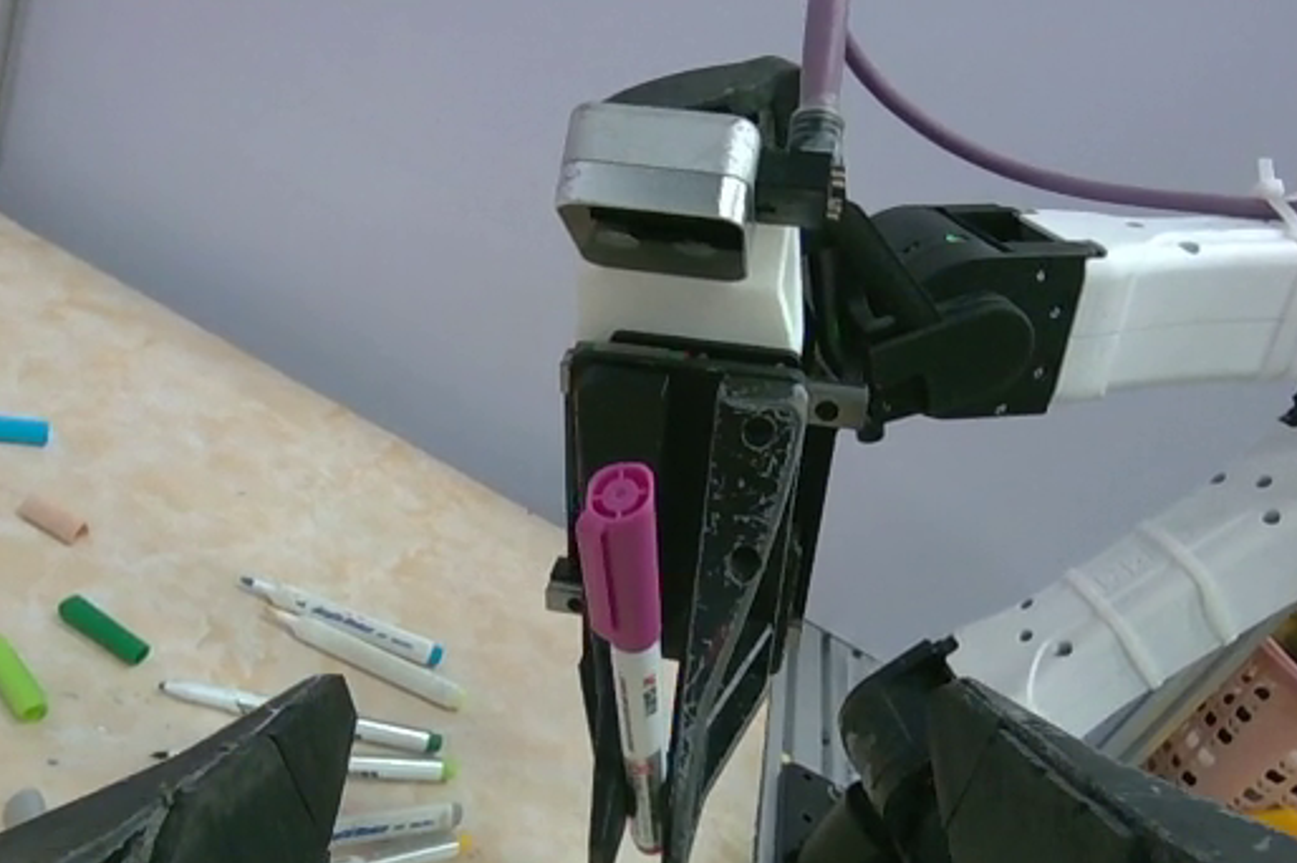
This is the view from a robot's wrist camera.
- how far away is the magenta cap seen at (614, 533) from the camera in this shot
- 166 millimetres.
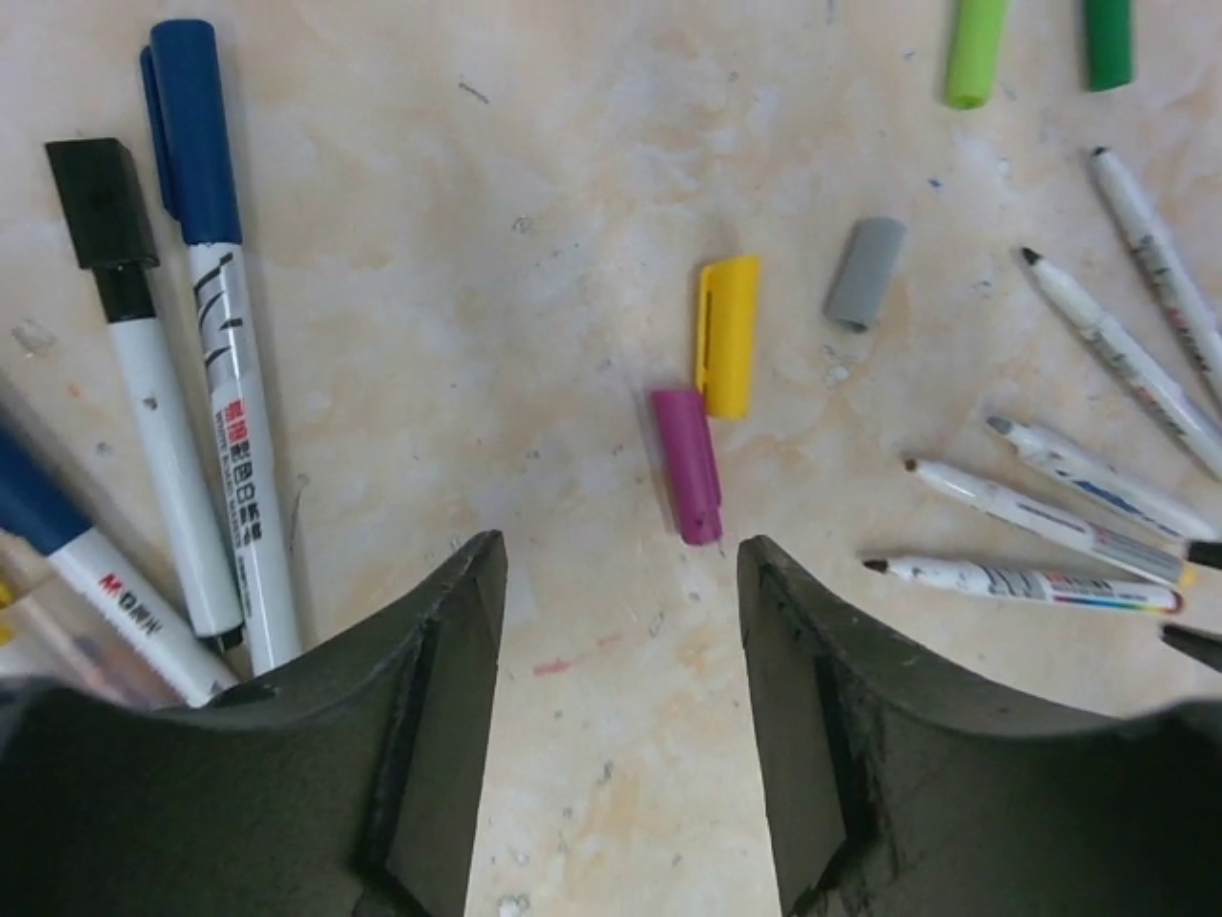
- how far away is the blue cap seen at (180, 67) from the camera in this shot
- 142 millimetres.
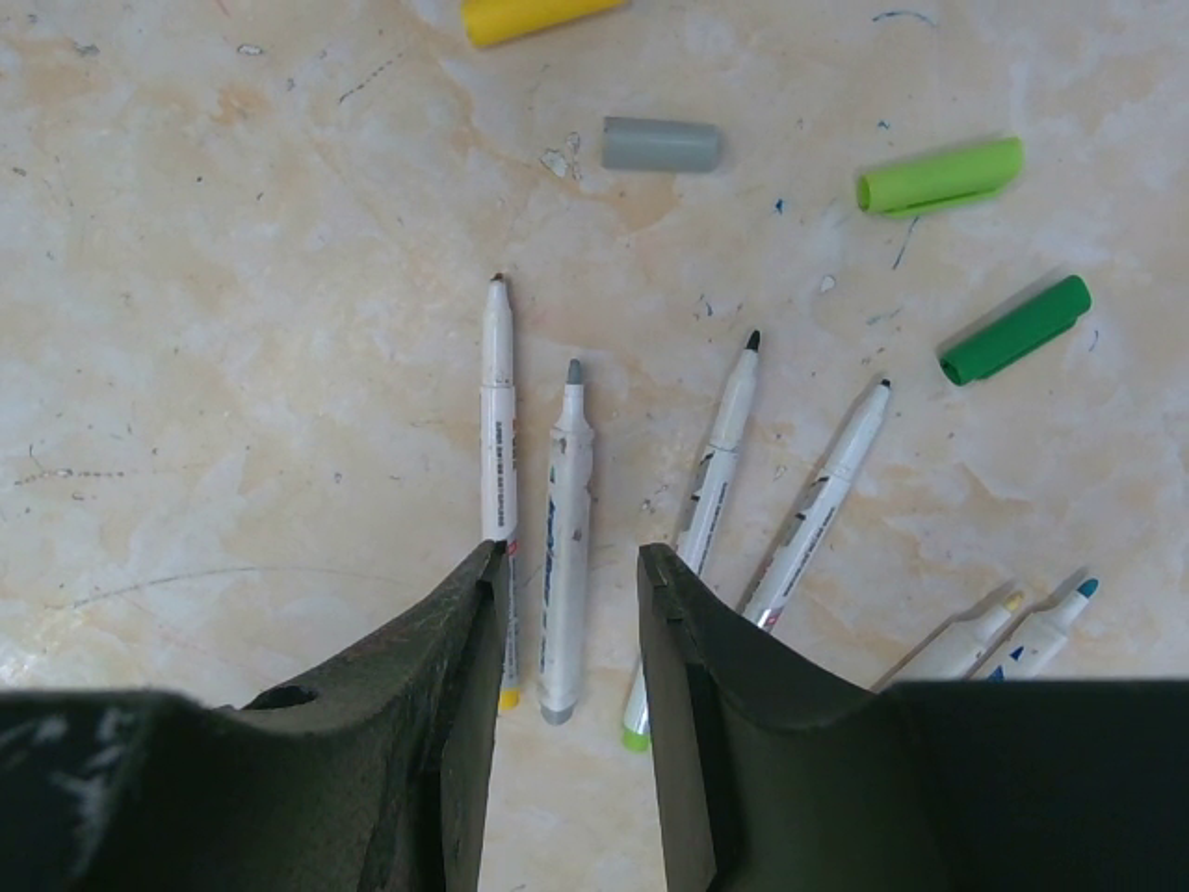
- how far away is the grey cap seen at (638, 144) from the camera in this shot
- 190 millimetres.
